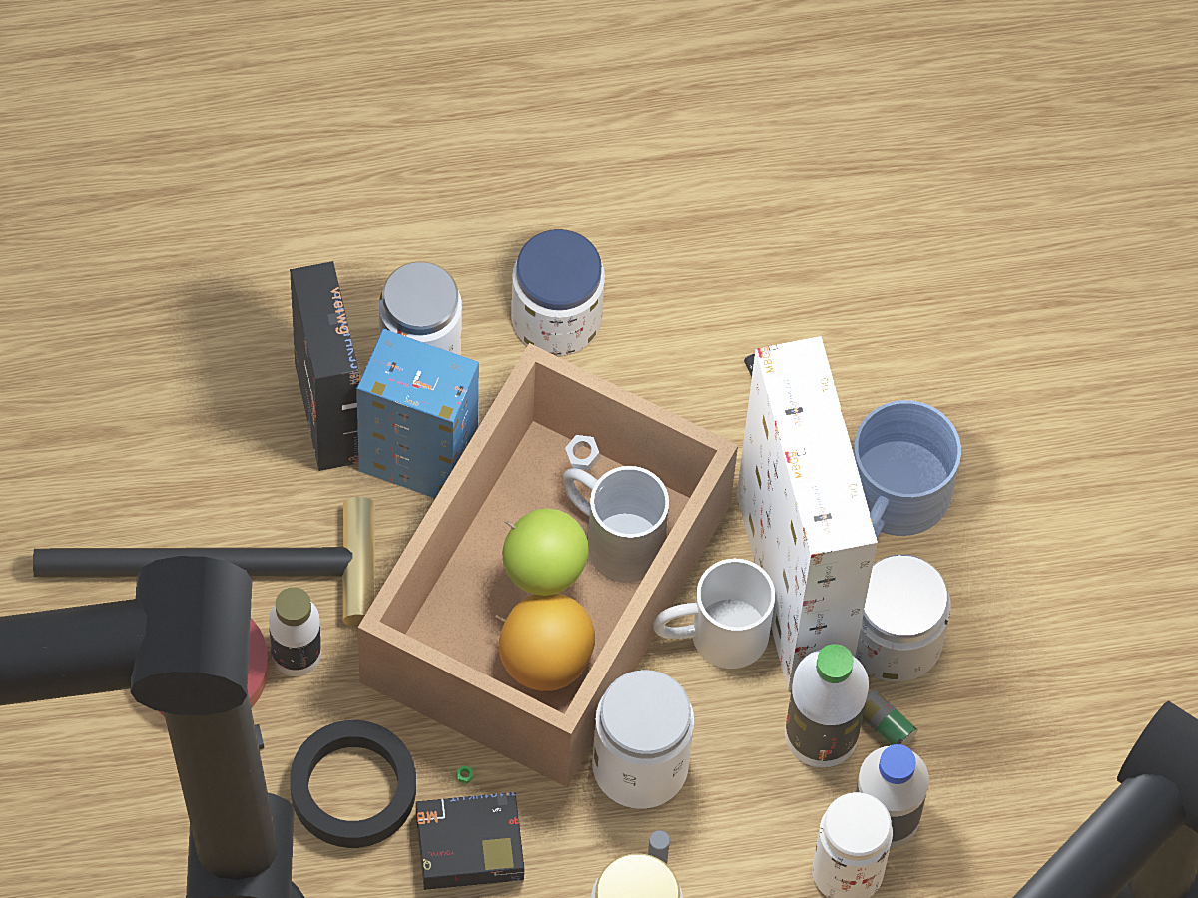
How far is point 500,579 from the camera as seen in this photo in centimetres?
432.0

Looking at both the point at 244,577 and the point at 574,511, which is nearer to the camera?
the point at 244,577

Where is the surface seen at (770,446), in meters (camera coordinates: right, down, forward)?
(0.140, -0.002, 4.128)

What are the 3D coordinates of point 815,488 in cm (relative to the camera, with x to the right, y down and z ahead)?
(17.4, 3.2, 405.5)

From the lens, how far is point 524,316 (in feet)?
14.334

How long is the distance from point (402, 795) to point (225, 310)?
19.42 inches

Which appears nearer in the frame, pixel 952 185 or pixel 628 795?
pixel 628 795

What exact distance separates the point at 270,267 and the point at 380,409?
269 mm

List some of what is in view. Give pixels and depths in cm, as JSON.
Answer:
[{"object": "bottle", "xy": [295, 633], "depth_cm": 420.4}, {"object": "mug", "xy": [622, 519], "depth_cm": 434.3}]

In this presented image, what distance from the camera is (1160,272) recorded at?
4470mm

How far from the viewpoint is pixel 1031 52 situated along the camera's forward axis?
14.969 ft

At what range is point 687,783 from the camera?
424.8 cm

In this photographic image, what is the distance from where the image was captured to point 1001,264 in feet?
14.661

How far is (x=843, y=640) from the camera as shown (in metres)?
4.209

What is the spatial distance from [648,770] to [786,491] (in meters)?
0.264

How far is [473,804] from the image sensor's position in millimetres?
4204

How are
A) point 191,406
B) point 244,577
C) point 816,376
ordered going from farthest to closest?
point 191,406
point 816,376
point 244,577

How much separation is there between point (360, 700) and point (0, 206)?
1.883ft
